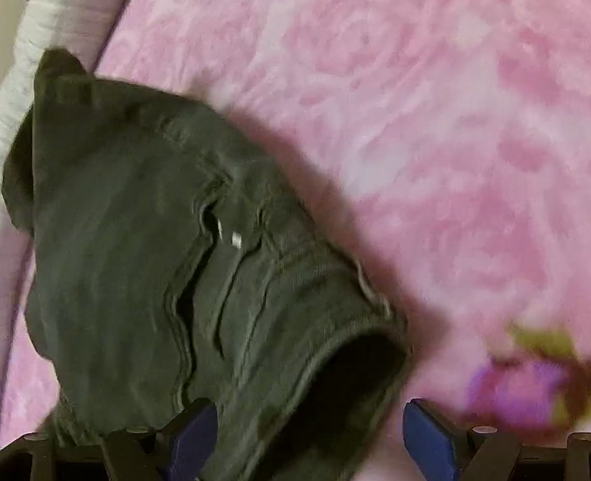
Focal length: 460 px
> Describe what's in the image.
A dark grey-green garment with stitched seams and an open hem lies crumpled on pink floral fabric, with gripper fingers visible at the bottom edge.
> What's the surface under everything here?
pink floral-patterned fabric
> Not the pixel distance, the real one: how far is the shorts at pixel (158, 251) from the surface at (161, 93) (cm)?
9.1
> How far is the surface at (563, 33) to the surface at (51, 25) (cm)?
63.4
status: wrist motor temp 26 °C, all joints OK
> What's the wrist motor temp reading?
The wrist motor temp is 26 °C.
